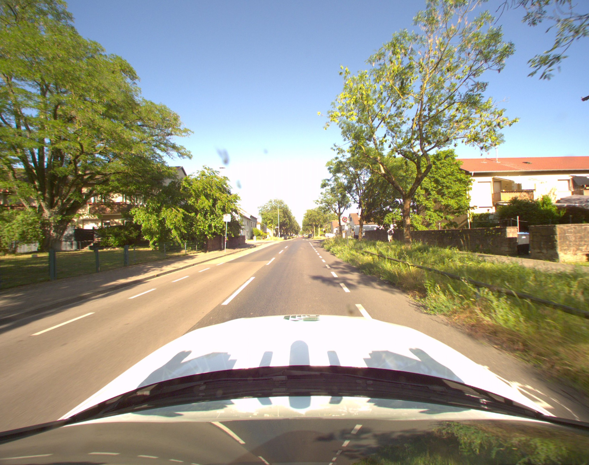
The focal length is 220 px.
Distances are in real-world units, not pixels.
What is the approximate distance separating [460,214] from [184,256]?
28.4m

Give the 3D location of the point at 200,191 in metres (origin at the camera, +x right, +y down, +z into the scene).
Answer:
(-8.10, -3.26, 18.14)

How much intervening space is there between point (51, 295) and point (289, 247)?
18901mm

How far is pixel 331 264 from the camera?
10.7 m

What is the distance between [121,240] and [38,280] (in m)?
11.6

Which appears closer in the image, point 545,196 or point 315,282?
point 315,282

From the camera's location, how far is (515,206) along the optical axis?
18.9 meters

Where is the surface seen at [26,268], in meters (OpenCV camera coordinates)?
(-10.73, 1.47, 8.68)

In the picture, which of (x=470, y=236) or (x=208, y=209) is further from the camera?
(x=208, y=209)

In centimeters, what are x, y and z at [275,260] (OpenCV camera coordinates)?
(-130, 164, 1225)

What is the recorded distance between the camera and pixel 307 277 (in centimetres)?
753

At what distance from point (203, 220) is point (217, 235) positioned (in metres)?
4.53

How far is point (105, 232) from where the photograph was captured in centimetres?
1792

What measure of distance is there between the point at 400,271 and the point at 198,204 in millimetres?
16454

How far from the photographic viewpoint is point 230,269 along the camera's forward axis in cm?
1000

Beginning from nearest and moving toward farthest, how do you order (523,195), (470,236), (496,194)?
1. (470,236)
2. (523,195)
3. (496,194)

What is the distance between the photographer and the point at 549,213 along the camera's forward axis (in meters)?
19.2

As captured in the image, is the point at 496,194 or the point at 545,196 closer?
the point at 545,196

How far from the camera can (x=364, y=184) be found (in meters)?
22.4

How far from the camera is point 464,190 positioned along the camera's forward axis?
21087 mm

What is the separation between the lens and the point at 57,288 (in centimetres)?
693

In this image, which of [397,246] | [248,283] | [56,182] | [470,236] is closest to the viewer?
[248,283]

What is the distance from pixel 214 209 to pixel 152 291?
1451 centimetres
